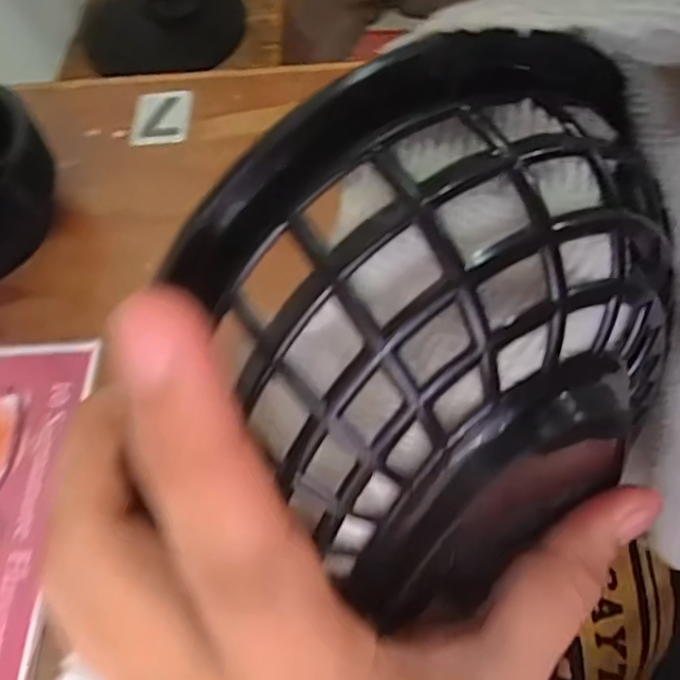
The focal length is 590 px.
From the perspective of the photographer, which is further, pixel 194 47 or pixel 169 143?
pixel 194 47

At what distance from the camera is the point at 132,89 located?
51.2cm

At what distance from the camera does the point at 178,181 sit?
459 millimetres

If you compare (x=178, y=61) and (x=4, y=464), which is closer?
(x=4, y=464)

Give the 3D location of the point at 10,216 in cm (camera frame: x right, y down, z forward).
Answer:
(-23.2, -8.7, 41.6)

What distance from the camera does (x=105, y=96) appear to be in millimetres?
509

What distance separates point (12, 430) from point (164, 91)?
0.315 metres

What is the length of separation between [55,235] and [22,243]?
0.87 inches

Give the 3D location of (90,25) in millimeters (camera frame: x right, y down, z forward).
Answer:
(-370, -466, 874)

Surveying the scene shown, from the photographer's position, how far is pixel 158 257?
409mm

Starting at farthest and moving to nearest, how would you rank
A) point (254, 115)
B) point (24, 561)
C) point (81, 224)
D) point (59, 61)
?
1. point (59, 61)
2. point (254, 115)
3. point (81, 224)
4. point (24, 561)

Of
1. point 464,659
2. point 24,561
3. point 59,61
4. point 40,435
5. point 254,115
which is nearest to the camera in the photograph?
point 464,659

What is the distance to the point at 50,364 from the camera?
14.74 inches

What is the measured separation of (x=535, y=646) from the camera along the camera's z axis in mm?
125

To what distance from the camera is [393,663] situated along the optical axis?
11.3 cm

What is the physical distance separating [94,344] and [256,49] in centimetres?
73.8

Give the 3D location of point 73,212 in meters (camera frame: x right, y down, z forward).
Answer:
(-0.200, -0.096, 0.443)

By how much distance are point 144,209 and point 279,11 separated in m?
0.688

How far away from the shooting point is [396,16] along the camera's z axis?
159.9cm

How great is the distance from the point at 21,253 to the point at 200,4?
680 mm

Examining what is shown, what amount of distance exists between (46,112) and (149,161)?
0.331 feet

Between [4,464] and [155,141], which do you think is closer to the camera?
[4,464]

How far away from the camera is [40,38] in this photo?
0.849m
